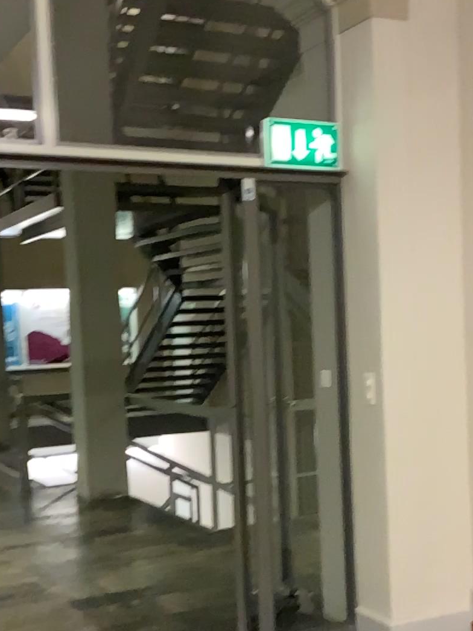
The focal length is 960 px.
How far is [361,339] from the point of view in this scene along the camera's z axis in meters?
4.23

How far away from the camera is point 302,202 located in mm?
4698

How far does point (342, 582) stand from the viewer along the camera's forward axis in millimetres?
4567

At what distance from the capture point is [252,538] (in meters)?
4.28

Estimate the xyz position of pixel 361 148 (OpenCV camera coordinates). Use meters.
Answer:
(0.55, -0.73, 4.21)

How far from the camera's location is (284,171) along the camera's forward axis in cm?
423

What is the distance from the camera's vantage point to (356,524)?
4363 mm

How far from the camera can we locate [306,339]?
4.65 m

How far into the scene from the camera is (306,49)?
4642 mm

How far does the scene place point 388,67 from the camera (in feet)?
13.7

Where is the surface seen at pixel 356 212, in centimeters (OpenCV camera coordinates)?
(53, -46, 424)
